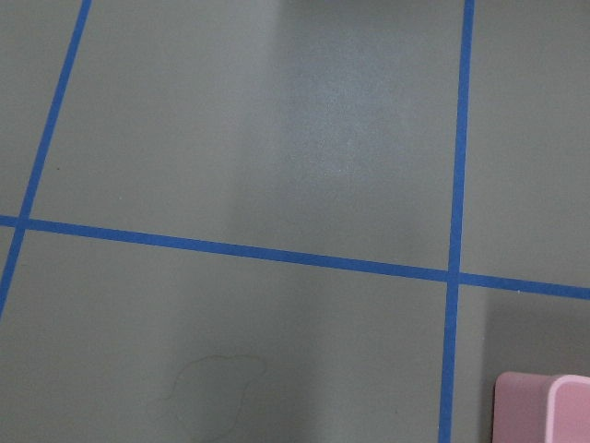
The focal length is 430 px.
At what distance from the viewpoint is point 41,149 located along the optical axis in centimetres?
41.7

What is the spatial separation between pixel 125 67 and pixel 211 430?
0.35m

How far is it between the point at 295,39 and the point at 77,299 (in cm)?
32.5

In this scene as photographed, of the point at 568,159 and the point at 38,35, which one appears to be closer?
the point at 568,159

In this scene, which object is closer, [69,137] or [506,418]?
[506,418]

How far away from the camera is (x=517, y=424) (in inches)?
11.69

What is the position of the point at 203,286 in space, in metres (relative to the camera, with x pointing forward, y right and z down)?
(0.382, -0.083, 0.060)

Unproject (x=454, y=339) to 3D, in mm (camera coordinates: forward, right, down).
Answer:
(365, 135, 102)

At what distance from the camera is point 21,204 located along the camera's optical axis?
0.41 metres

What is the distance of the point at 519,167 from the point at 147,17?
1.315 ft

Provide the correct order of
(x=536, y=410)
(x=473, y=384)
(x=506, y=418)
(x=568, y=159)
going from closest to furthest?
(x=536, y=410)
(x=506, y=418)
(x=473, y=384)
(x=568, y=159)

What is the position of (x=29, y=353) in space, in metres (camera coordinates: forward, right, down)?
(0.375, -0.235, 0.117)

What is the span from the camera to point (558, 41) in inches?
16.60

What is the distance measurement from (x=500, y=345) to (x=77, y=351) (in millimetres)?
365

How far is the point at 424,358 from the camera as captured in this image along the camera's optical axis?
0.36m

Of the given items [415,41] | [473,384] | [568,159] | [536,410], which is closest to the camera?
[536,410]

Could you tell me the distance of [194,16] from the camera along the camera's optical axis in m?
0.44

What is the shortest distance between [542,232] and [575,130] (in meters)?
0.11

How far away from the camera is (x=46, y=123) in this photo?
42.3cm

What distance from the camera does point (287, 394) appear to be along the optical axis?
1.181 feet

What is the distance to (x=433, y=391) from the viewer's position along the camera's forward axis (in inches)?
14.03

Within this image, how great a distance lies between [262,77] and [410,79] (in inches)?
5.76
